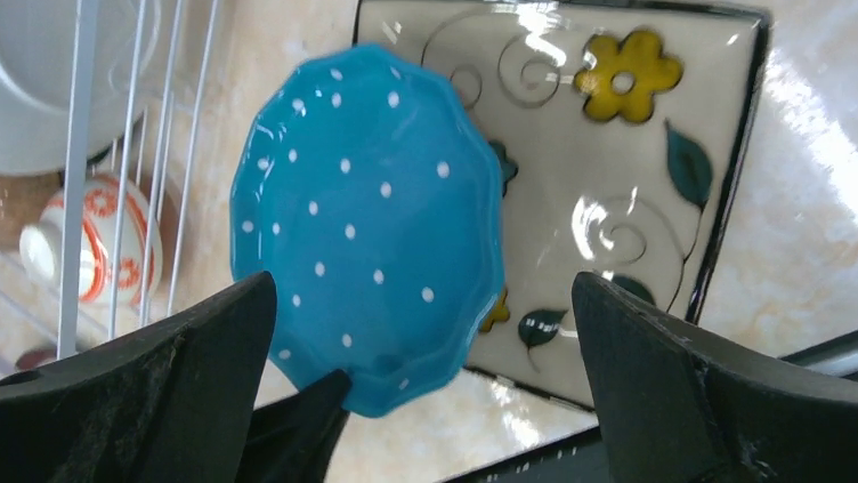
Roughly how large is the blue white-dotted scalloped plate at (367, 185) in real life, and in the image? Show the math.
True span ≈ 19.4 cm
Edges: (366, 46), (366, 415)
Span in pixels = 415 - 46 = 369 px
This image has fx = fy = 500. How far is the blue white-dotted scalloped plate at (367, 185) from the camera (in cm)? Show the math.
Distance from the camera = focal length × true span / span in pixels = 500 × 19.4 / 369 = 26.3 cm
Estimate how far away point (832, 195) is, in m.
0.23
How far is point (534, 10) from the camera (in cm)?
24.8
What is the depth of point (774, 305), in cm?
24.3
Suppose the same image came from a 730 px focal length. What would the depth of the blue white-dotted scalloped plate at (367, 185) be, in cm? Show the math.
Distance from the camera = focal length × true span / span in pixels = 730 × 19.4 / 369 = 38.4 cm
